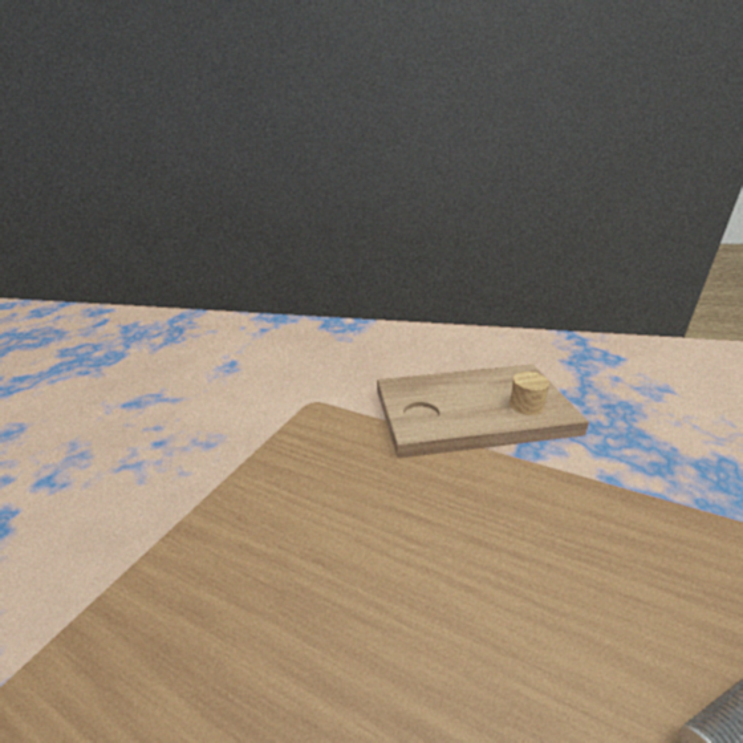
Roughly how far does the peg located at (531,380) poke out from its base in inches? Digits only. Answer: 0.7
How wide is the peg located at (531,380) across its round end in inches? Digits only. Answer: 0.8
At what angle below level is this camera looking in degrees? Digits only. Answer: 31
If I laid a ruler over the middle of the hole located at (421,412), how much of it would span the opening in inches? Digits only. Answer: 0.8
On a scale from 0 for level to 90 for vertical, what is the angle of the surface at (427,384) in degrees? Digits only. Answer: 0
